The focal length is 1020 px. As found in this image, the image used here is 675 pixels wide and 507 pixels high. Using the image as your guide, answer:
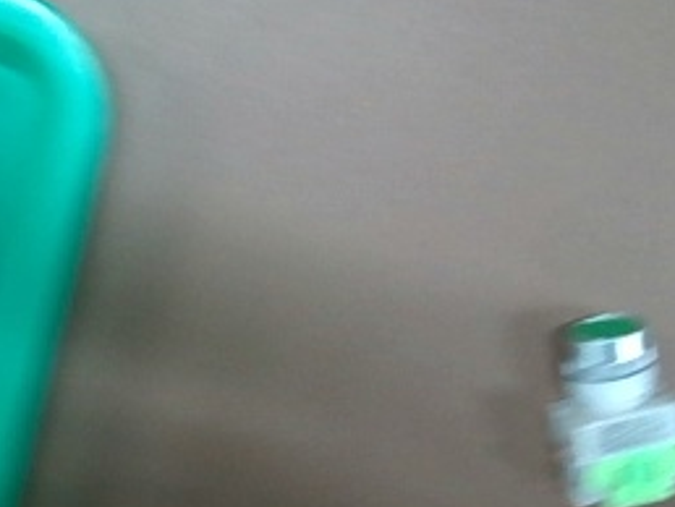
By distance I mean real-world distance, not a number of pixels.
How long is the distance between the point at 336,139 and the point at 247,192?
36 millimetres

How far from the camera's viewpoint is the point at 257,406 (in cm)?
37.0

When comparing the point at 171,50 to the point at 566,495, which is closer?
the point at 171,50

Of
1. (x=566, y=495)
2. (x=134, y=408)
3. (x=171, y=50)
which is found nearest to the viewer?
(x=171, y=50)

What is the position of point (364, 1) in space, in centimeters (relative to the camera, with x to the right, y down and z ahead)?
(0.8, -8.4, 34.8)

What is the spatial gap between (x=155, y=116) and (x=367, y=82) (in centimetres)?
7.3

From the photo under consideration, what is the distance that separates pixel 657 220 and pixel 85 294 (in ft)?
0.681

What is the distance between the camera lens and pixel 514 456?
0.391 metres

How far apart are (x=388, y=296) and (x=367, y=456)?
0.204 ft

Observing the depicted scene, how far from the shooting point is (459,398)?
382 millimetres

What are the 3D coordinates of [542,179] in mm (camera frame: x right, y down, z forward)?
(72, -26, 370)

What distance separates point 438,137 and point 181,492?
16.0cm

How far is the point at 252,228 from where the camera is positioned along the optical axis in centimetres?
35.7

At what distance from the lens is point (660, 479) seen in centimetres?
38.1

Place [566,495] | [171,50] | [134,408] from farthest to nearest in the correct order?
[566,495] → [134,408] → [171,50]

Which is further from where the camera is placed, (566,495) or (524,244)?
(566,495)

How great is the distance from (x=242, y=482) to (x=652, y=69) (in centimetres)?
20.8

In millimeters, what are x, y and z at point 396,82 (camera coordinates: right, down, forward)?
(19, -58, 355)

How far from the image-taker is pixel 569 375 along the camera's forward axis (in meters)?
0.382

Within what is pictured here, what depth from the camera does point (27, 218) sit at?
1.095 ft

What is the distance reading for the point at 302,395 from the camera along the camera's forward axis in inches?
14.66

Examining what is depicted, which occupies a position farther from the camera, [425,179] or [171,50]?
[425,179]

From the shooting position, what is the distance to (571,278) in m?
0.380
